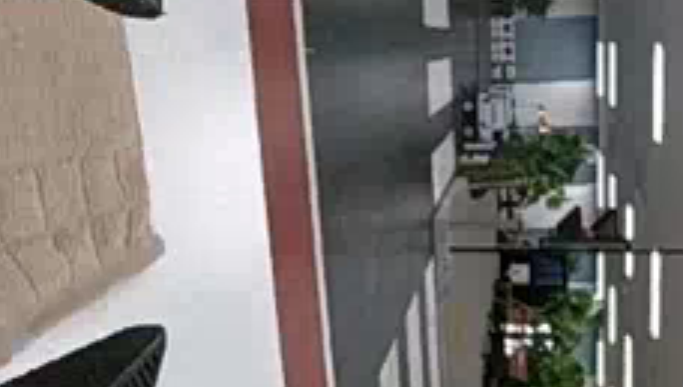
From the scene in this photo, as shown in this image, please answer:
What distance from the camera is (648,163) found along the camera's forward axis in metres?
8.725

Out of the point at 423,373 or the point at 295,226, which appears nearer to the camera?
the point at 295,226

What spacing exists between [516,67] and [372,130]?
1096.9 cm

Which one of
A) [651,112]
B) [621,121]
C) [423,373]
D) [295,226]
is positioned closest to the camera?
[295,226]

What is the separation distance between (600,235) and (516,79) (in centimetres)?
880.6

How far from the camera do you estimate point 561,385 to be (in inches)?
399.52

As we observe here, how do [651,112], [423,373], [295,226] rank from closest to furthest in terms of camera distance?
[295,226] < [423,373] < [651,112]

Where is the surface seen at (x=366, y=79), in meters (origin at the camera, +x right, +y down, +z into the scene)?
(0.179, -0.752, 4.278)

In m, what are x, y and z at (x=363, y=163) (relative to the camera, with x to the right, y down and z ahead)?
(0.156, -0.194, 4.194)

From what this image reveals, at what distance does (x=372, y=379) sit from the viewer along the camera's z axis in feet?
13.906

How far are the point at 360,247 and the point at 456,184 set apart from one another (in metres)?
4.463

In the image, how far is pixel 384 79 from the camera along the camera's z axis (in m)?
4.788

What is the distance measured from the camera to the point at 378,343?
443.1 cm

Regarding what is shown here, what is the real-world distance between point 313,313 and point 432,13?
181.52 inches

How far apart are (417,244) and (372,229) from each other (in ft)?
5.336

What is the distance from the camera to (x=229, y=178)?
531mm

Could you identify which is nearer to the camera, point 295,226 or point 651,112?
point 295,226

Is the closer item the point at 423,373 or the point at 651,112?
the point at 423,373

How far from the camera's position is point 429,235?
6462mm

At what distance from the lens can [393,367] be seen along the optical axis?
475.5 cm

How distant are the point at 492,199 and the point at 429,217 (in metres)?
3.794

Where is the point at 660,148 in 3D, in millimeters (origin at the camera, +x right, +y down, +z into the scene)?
(4121, -575, 7957)

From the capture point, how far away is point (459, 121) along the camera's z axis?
29.700 ft
